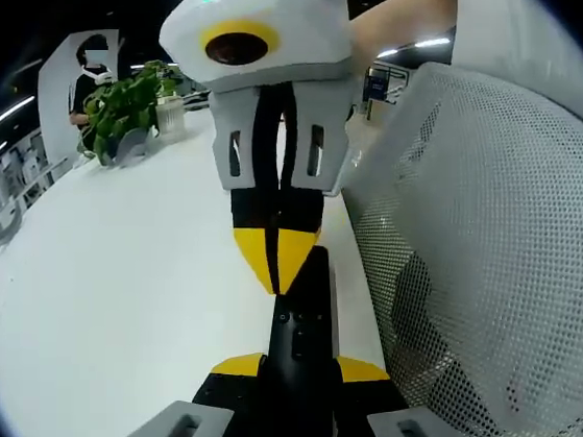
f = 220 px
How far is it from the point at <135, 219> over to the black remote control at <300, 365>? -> 0.275 m
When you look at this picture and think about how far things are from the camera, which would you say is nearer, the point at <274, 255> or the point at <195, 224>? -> the point at <274, 255>
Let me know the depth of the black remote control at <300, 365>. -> 0.097 m
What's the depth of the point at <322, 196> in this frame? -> 0.116 m
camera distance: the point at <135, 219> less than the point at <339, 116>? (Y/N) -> N
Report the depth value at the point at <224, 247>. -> 0.204 m
